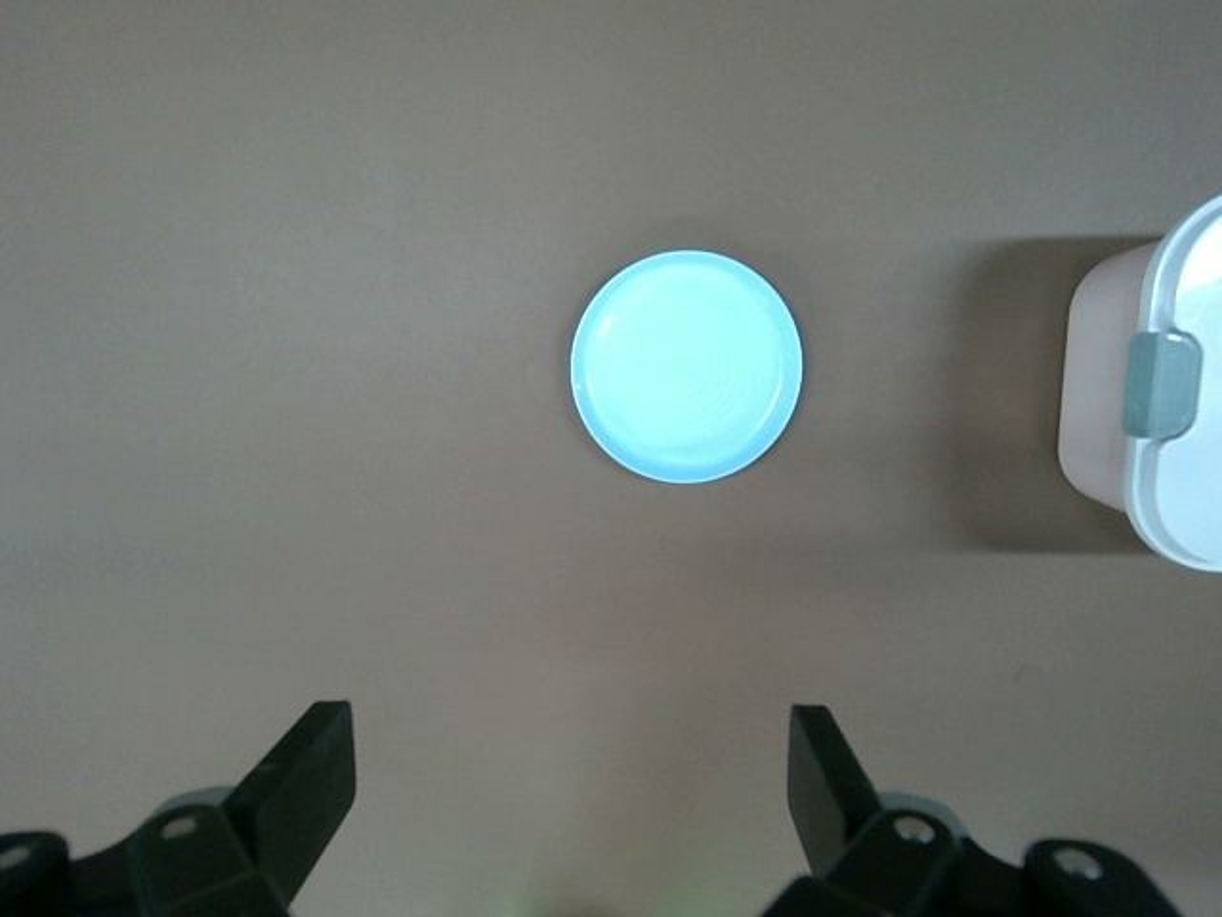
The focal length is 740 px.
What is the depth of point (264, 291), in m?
0.619
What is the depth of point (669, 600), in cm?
64.5
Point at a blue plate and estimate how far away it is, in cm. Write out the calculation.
Position in the image: (688, 367)
Opposite edges: (571, 367), (802, 367)
Size in the image = 802 - 571 = 231 px
Physical size ≈ 18.7 cm
Distance from the camera = focal length · physical size / size in the image = 740 · 18.7 / 231 = 59.9 cm
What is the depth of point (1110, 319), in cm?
51.4
